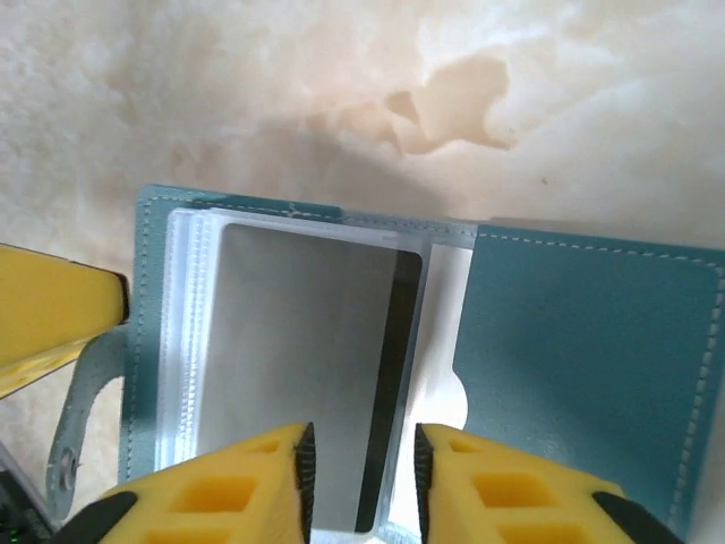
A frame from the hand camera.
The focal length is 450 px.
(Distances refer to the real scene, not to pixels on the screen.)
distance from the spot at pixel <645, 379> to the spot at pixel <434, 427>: 50mm
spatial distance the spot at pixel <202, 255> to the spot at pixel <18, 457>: 389mm
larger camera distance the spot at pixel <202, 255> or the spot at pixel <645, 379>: The spot at pixel <202, 255>
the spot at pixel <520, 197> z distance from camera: 119mm
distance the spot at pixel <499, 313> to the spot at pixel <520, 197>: 32mm
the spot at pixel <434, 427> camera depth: 85mm
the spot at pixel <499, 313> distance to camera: 114mm
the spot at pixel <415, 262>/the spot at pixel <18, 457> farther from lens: The spot at pixel <18, 457>
